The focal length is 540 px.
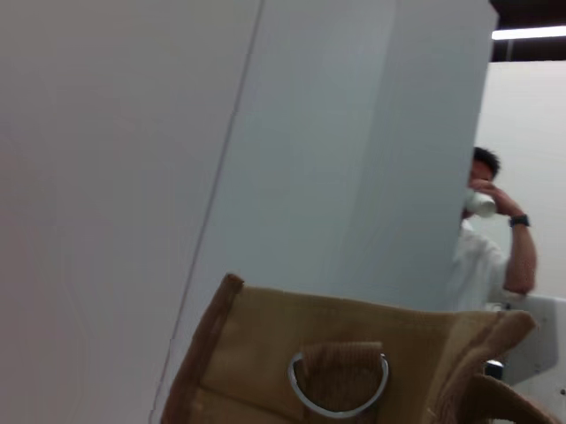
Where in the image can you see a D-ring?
(337, 388)

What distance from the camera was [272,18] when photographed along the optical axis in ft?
2.558

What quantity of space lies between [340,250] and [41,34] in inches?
23.67

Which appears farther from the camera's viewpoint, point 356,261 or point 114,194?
point 356,261

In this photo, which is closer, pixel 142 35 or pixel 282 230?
pixel 142 35

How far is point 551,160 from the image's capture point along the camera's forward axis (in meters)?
2.559

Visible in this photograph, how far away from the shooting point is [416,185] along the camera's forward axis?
3.722 feet

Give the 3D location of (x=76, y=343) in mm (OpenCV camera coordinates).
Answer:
(-219, 141, 594)

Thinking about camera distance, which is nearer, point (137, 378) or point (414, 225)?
point (137, 378)

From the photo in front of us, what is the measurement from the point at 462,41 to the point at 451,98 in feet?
0.425

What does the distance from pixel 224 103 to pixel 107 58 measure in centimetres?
17.7

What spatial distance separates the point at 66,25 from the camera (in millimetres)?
551

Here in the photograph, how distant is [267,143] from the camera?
2.614 ft

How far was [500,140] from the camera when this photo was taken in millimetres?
2716

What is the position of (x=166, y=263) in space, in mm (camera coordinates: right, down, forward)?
(-138, 62, 674)

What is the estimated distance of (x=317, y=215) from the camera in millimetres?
903

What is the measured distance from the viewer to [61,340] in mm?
581

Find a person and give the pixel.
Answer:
[491,239]

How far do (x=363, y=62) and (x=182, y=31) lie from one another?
15.95 inches
